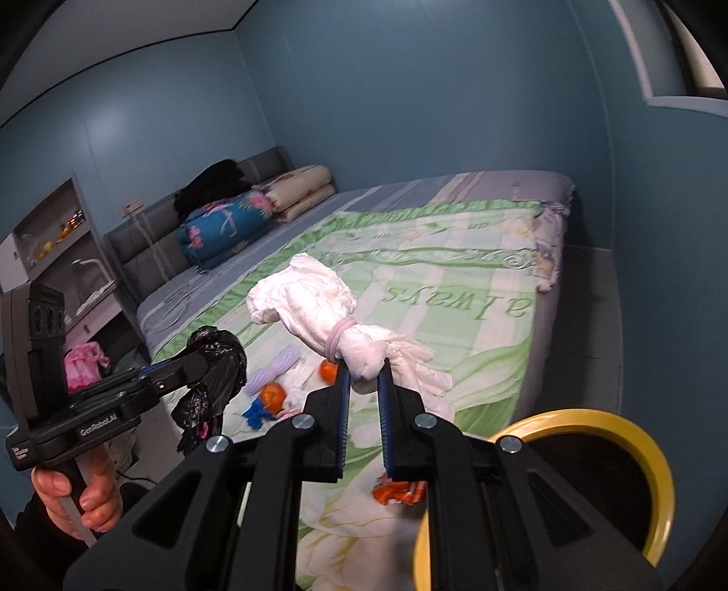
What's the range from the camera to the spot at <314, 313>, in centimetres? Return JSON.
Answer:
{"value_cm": 12.8}
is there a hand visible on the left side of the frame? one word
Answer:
Yes
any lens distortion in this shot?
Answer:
Yes, strong fisheye with dark corners
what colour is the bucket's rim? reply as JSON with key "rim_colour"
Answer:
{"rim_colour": "yellow"}
